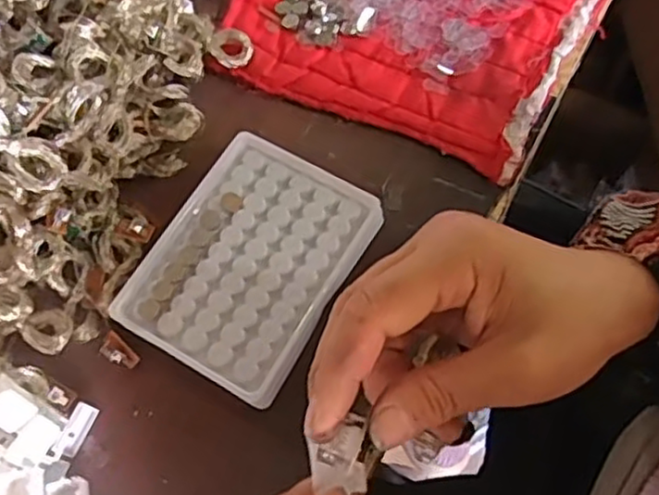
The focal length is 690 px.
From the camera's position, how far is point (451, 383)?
9.55 inches

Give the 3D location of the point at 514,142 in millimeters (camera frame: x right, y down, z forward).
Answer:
(113, -64, 424)

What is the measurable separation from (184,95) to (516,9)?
0.741ft

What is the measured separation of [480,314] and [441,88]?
22.7 centimetres

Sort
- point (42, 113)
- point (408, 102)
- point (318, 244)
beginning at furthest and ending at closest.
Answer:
1. point (408, 102)
2. point (318, 244)
3. point (42, 113)

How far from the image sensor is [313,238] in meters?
0.381

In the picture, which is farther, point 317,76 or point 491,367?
point 317,76

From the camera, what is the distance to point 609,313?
248 mm

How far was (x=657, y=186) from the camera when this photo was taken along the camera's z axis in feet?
2.726

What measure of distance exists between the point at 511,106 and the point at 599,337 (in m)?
0.225

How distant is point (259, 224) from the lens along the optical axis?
15.15 inches

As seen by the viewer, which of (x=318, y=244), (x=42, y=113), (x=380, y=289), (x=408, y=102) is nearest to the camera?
(x=380, y=289)

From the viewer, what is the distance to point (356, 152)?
433 mm

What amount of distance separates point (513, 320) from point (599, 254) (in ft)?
0.187

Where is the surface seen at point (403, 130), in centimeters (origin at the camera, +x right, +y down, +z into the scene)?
(4.6, -7.3, 43.2)

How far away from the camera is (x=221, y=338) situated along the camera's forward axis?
1.183 feet

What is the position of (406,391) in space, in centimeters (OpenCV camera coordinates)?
(2.7, 5.0, 24.2)

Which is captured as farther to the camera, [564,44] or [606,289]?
[564,44]

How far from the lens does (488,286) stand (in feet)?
0.791

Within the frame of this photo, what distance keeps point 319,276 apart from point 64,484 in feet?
0.547

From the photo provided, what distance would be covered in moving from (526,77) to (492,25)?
4.5 cm

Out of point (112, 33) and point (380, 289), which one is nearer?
point (380, 289)

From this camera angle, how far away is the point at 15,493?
33.7cm
